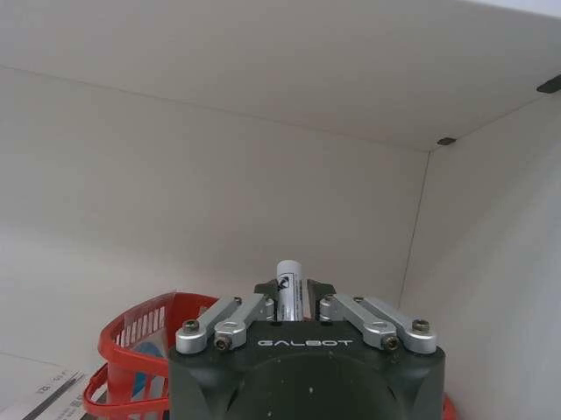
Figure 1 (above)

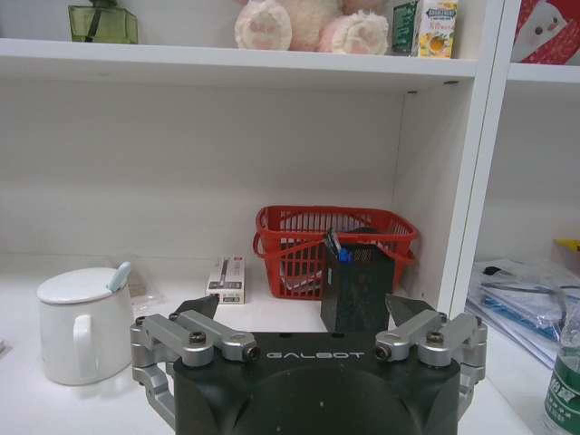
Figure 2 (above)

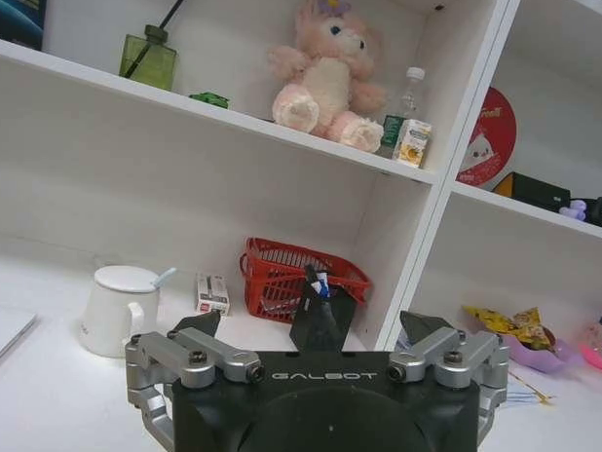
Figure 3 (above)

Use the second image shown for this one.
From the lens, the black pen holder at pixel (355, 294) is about 0.433 meters away.
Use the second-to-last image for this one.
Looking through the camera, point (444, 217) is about 0.474 meters away.
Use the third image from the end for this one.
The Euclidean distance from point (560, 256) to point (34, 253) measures 0.491 meters.
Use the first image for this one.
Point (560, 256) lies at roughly 0.188 meters from the camera.
